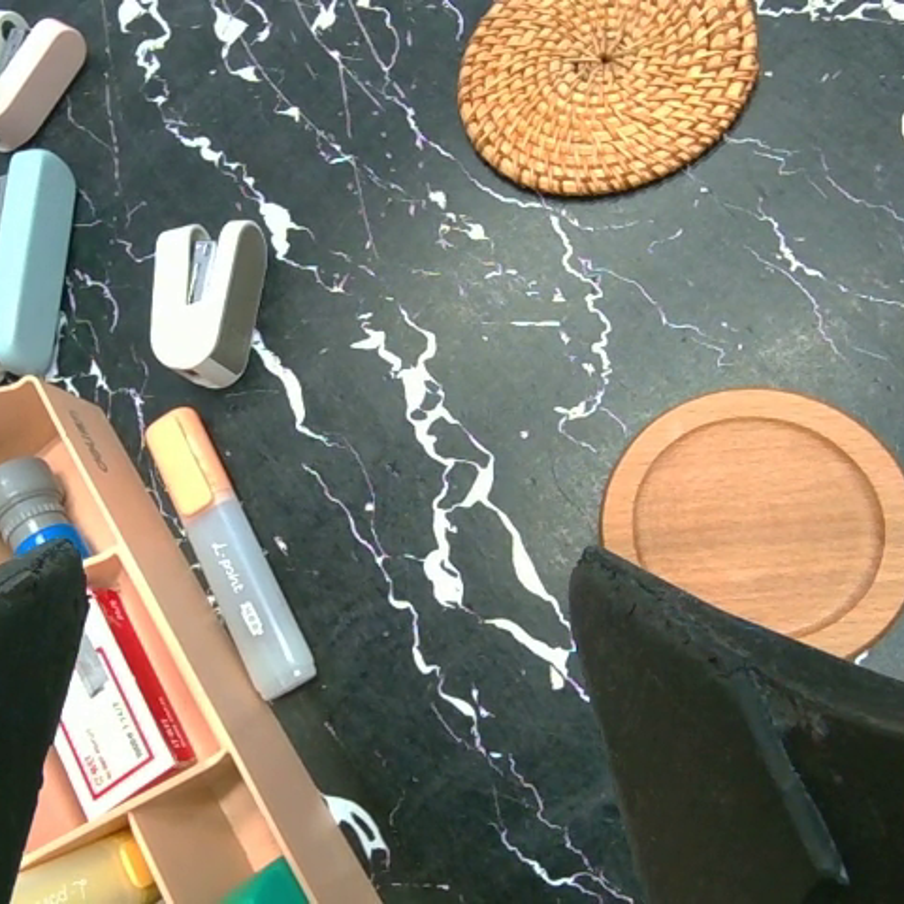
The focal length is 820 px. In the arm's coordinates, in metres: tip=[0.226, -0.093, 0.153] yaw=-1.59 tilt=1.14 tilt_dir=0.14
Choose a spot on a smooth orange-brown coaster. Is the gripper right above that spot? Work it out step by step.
Smooth orange-brown coaster: at (759, 507)
Going straight down, the gripper lands at: (465, 604)
Offset right in the picture ≈ 0.094 m
Offset up in the picture ≈ 0.027 m
Picture right, in the arm's axes = (cos(yaw), sin(yaw)) = (cos(-1.59), sin(-1.59)) = (-0.019, -1.000)
Picture up, in the arm's axes = (-sin(yaw), cos(yaw)) = (1.000, -0.019)
Move = offset right · picture right + offset up · picture up = 0.094 · (-0.019, -1.000) + 0.027 · (1.000, -0.019) = (0.025, -0.095) m
Goal = tip + move = (0.226, -0.093) + (0.025, -0.095) = (0.251, -0.188) m
Distance to move = √(0.025² + (-0.095)²) = 0.098 m
Lined up (within 0.02 m)? 0.098 ≥ 0.02, so no
